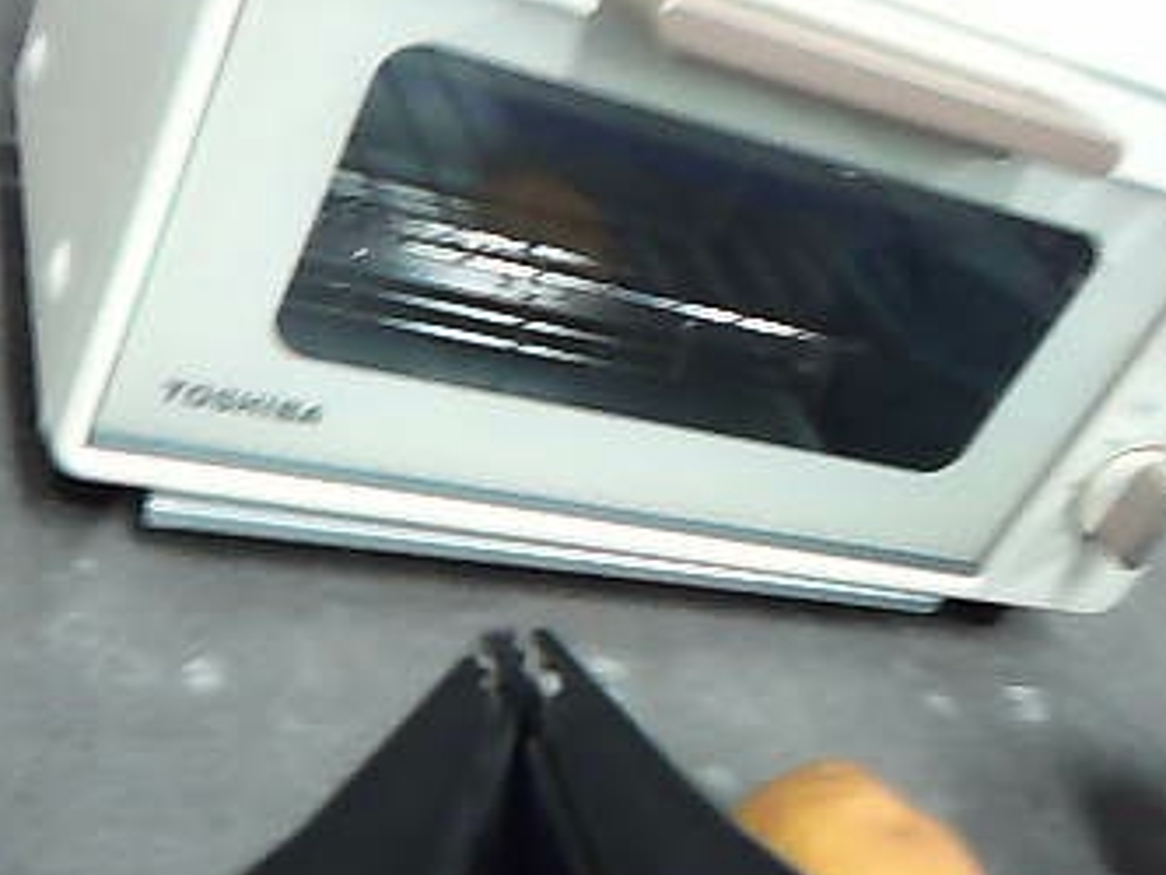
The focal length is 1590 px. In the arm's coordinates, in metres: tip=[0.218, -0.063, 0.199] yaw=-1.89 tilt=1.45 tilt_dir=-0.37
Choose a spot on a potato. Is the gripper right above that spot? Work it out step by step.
Potato: pixel (884, 869)
Going straight down, the gripper lands: below the picture
Gap right in the picture ≈ 0.143 m
Gap up in the picture ≈ 0.163 m
Picture right, in the arm's axes = (cos(yaw), sin(yaw)) = (cos(-1.89), sin(-1.89)) = (-0.314, -0.949)
Picture up, in the arm's axes = (-sin(yaw), cos(yaw)) = (0.949, -0.314)
Move = gap right × picture right + gap up × picture up = 0.143 × (-0.314, -0.949) + 0.163 × (0.949, -0.314) = (0.110, -0.187) m
New position = tip + move = (0.218, -0.063) + (0.110, -0.187) = (0.328, -0.250) m
Length of the move = √(0.110² + (-0.187)²) = 0.217 m
Lined up (within 0.02 m)? 0.217 ≥ 0.02, so no
